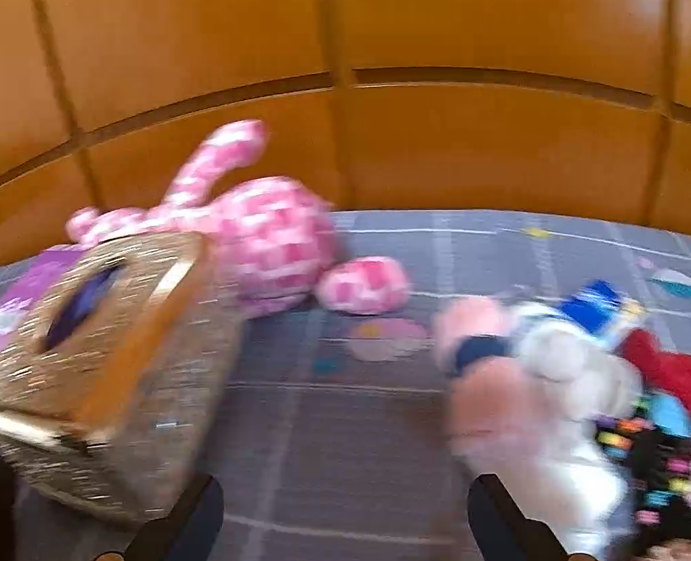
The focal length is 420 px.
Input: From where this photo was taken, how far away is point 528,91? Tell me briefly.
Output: About 40cm from the camera.
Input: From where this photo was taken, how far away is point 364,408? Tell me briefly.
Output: About 25cm from the camera.
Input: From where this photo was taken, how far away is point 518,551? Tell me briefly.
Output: About 7cm from the camera.
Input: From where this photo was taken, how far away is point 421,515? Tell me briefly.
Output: About 19cm from the camera.
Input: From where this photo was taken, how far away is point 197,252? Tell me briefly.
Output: About 24cm from the camera.
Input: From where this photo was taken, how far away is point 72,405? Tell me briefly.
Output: About 15cm from the camera.
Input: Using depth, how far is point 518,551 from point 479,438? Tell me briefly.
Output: Around 13cm.
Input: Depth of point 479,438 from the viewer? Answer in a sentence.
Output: It's about 19cm away.
